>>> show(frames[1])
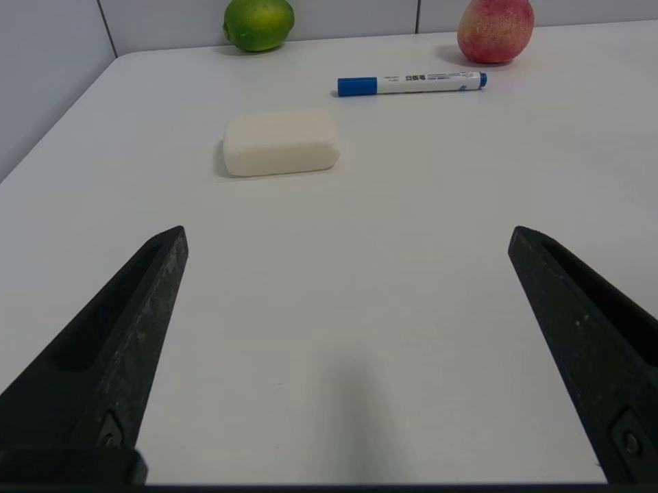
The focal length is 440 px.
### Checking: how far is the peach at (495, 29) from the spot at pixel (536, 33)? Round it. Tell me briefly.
Estimated: 16 cm.

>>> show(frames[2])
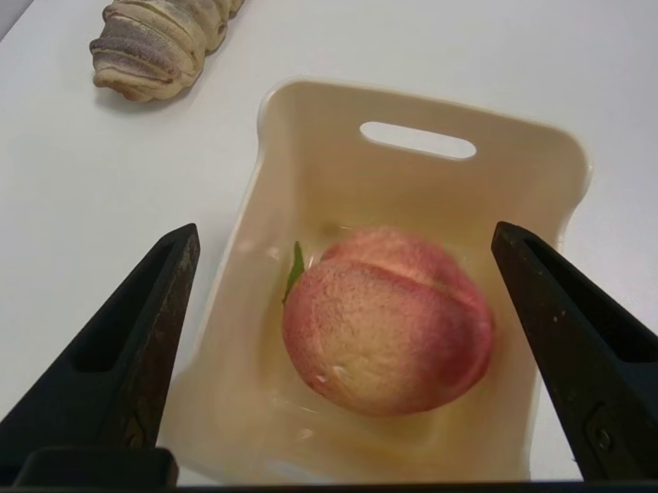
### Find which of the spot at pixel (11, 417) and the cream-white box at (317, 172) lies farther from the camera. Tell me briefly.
That's the cream-white box at (317, 172).

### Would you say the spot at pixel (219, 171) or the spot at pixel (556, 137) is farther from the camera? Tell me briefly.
The spot at pixel (219, 171) is the more distant one.

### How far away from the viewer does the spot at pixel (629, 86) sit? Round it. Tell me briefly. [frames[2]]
Roughly 27 cm.

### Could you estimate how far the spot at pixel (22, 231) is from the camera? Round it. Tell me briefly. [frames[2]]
It's 27 cm away.

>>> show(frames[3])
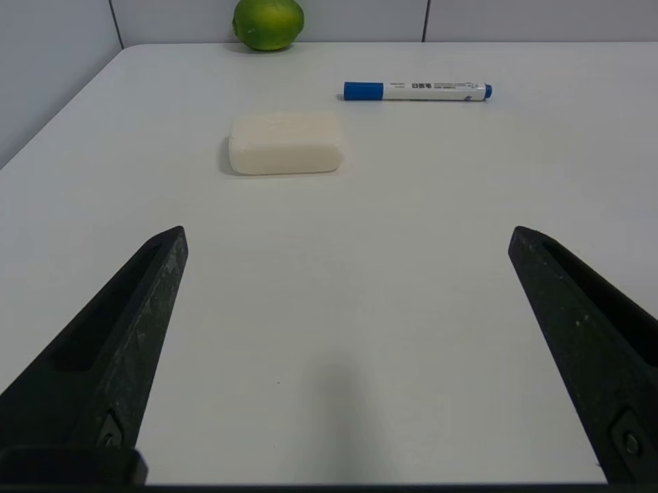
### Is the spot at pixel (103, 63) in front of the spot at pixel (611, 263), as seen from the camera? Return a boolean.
false

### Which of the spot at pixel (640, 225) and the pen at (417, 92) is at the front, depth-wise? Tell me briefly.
The spot at pixel (640, 225) is in front.

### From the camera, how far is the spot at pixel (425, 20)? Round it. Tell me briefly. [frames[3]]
Maybe 58 cm.

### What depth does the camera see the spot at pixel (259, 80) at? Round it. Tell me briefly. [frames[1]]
Depth: 49 cm.

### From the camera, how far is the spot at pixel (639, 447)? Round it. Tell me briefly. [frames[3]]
It's about 8 cm away.

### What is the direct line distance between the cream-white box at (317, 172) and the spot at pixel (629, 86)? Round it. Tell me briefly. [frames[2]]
That's roughly 21 cm.

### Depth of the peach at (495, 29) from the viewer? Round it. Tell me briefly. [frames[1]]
About 45 cm.

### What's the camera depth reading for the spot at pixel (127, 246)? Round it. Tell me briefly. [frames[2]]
I'd say 26 cm.

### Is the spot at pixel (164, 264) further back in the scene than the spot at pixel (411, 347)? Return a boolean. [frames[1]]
false

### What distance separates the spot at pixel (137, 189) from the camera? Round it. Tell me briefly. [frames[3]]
That's 32 cm.

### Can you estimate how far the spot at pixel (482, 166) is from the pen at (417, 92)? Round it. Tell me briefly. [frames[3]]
Just about 13 cm.

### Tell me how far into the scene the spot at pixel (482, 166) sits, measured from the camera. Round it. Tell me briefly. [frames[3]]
I'd estimate 35 cm.

